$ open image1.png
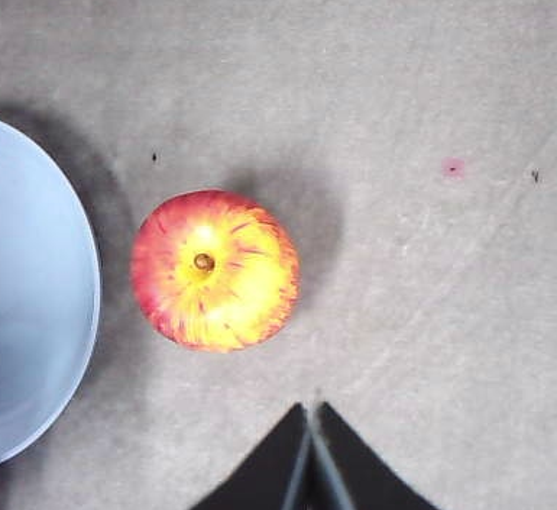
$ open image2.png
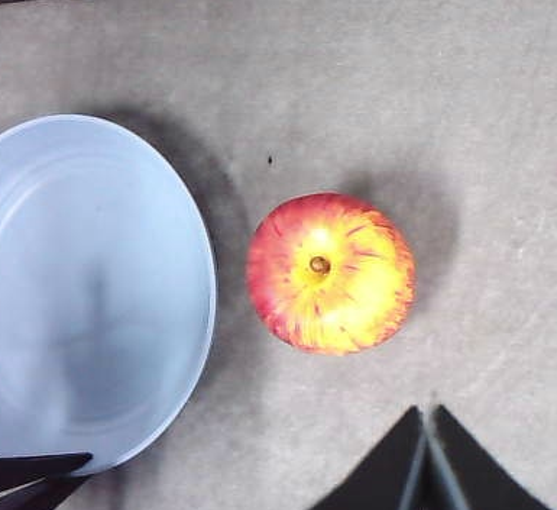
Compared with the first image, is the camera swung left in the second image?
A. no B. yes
B. yes
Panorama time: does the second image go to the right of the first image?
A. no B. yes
A. no
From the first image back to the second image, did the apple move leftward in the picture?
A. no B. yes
A. no
